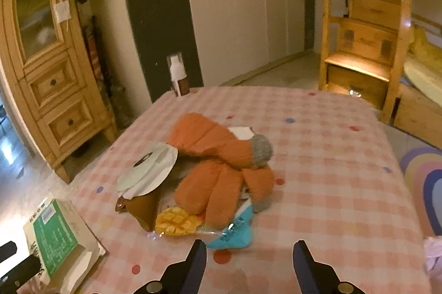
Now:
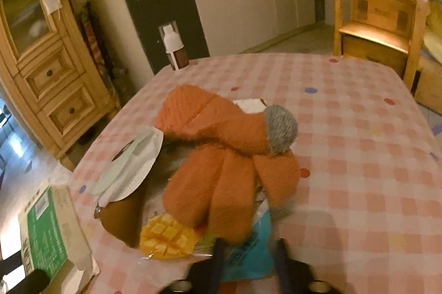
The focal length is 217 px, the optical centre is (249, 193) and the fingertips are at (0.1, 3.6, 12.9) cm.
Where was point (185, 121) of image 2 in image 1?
[193, 141]
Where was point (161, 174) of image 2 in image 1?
[172, 180]
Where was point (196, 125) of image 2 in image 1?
[202, 145]
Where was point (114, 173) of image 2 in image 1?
[139, 175]
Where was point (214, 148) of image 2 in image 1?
[215, 163]
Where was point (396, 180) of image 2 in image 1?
[351, 186]
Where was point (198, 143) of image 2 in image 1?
[203, 158]
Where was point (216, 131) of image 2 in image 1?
[217, 151]
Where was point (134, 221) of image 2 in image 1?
[152, 210]
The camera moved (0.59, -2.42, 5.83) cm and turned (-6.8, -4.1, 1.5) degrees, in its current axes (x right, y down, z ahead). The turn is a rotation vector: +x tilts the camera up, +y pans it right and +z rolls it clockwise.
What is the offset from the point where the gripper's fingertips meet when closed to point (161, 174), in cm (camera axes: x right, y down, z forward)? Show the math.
Same point in image 1: (172, 180)
Lens distortion: small
Without the rotation = (172, 180) rotated by (6.8, 4.1, -1.5) degrees = (188, 156)
Shift in x = 188 - 161 = 27 px
Pixels from centre = 188 - 249 = -61 px
Depth = (focal length * move right - pixels from centre * move ahead) / shift = (217 * 0.59 - (-61) * 5.83) / 27 = (128.03 - (-355.63)) / 27 = 483.66 / 27 = 17.9 cm
Right of the camera: about -7.7 cm
Down from the camera: about -1.6 cm
Offset = (right, down, depth) - fingertips = (-7.7, -1.6, 17.9) - (0.1, 3.6, 12.9) = (-7.8, -5.2, 5.0) cm
If I closed now, would that point be between the fingertips? no
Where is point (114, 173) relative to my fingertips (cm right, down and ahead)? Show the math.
Same point in image 1: (139, 175)
Lens distortion: too large to triangulate
Estimated depth: about 14.2 cm
Right of the camera: about -10.4 cm
Down from the camera: about -1.5 cm
Offset = (right, down, depth) - fingertips = (-10.4, -1.5, 14.2) - (0.1, 3.6, 12.9) = (-10.5, -5.1, 1.3) cm
If I closed now, would that point be between the fingertips? no
